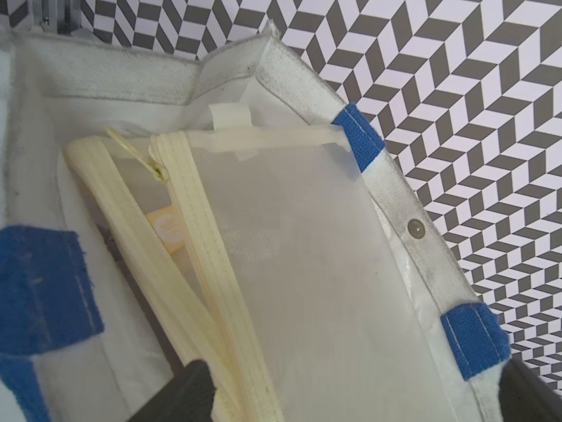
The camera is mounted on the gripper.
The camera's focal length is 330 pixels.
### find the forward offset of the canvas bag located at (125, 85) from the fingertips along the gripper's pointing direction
9.5 centimeters.

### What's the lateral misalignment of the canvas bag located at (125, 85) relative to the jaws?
Left 9.5 centimeters.

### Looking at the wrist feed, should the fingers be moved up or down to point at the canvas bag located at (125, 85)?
Up.

